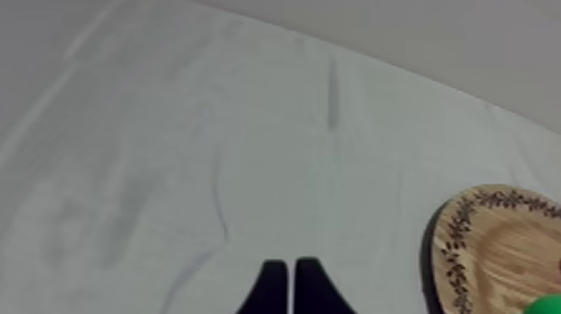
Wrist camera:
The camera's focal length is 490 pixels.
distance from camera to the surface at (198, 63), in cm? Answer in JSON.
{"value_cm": 53.9}
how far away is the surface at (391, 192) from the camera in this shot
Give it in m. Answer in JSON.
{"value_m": 0.453}
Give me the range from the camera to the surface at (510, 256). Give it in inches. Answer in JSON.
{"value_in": 16.6}
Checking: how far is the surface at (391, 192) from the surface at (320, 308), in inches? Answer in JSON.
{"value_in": 14.4}
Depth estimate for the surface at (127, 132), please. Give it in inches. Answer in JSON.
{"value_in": 16.8}
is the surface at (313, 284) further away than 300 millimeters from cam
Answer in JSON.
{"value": false}
